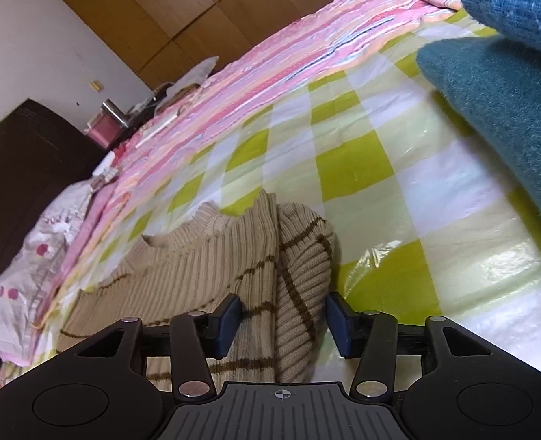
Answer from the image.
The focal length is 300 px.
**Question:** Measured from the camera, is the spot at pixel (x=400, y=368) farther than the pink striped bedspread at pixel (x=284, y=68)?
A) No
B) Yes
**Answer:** A) No

